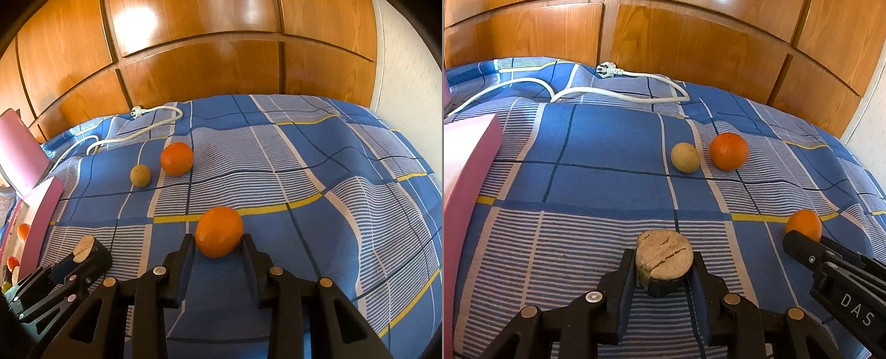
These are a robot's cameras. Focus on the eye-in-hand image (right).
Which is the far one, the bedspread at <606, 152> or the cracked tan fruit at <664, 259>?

The bedspread

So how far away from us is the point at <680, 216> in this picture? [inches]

6.1 inches

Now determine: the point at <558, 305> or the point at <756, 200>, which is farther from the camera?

The point at <756, 200>

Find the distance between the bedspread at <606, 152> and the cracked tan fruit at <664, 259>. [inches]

4.7 inches

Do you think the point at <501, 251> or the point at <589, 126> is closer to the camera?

The point at <501, 251>

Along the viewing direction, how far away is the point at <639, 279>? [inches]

4.1 inches

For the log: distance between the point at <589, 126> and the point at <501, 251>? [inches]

5.7 inches

